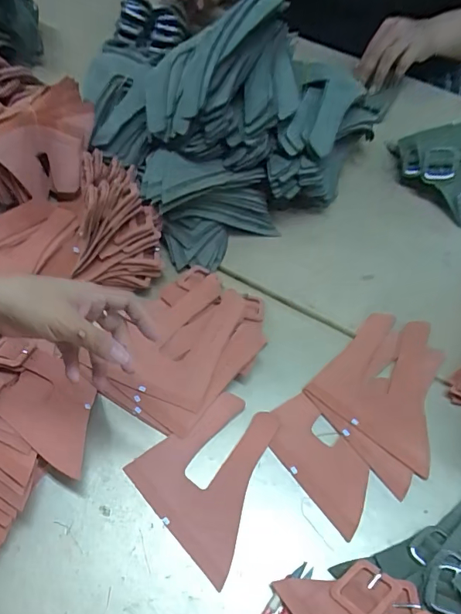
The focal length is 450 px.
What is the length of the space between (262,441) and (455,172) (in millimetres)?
476

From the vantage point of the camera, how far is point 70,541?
395 millimetres

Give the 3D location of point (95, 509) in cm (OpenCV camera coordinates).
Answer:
(-14.3, 21.4, 42.0)

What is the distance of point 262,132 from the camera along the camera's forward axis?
0.629m

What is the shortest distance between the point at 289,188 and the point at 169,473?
1.303 feet

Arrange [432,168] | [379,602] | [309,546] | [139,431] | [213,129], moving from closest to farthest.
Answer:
[379,602], [309,546], [139,431], [213,129], [432,168]

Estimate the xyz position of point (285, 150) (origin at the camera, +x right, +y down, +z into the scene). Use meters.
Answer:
(0.061, -0.172, 0.647)

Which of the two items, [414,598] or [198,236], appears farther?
[198,236]

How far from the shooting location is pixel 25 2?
2.784 ft

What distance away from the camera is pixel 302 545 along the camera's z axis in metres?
0.414

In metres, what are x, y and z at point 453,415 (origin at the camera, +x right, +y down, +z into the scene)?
(0.251, 0.132, 0.527)

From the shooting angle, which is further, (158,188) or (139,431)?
(158,188)

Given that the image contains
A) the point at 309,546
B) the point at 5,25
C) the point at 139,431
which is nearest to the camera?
the point at 309,546

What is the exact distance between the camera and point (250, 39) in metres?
0.647

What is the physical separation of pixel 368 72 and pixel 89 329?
72.5 centimetres

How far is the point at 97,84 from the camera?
2.506ft

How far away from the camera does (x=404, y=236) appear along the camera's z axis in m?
0.703

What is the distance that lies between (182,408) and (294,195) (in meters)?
0.324

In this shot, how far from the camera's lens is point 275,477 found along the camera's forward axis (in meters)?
0.462

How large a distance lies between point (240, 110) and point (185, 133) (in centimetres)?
7.5

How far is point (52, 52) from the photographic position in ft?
3.114

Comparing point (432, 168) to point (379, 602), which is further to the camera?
point (432, 168)

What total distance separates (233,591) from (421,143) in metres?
0.660
